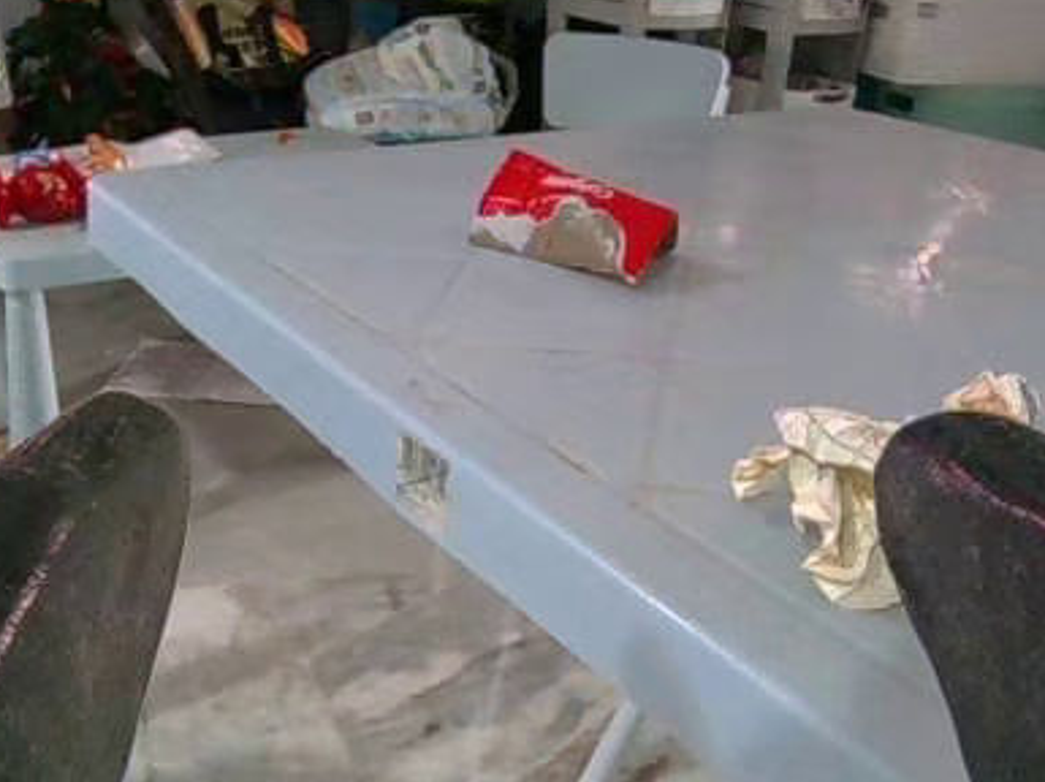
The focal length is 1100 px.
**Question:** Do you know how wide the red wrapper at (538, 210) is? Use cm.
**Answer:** 4.7

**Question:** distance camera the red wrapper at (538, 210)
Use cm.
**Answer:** 57.7

